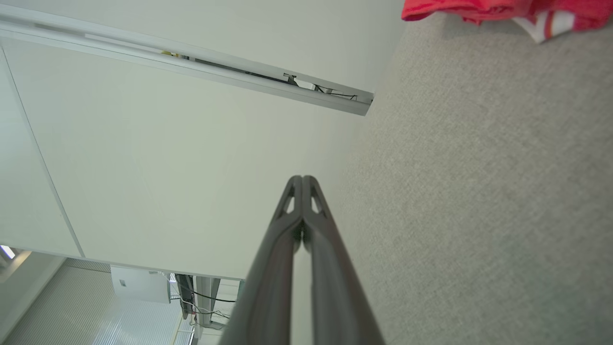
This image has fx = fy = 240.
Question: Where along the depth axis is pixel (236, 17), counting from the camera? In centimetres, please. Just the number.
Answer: 57.6

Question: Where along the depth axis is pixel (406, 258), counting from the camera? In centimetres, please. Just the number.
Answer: 20.5

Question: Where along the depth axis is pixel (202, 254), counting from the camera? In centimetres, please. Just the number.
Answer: 109.8

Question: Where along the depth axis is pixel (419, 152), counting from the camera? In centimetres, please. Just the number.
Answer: 21.8

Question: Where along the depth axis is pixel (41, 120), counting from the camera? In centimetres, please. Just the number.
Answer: 74.2

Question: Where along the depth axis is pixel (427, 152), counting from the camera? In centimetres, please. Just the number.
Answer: 20.7

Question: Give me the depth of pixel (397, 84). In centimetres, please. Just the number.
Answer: 29.7

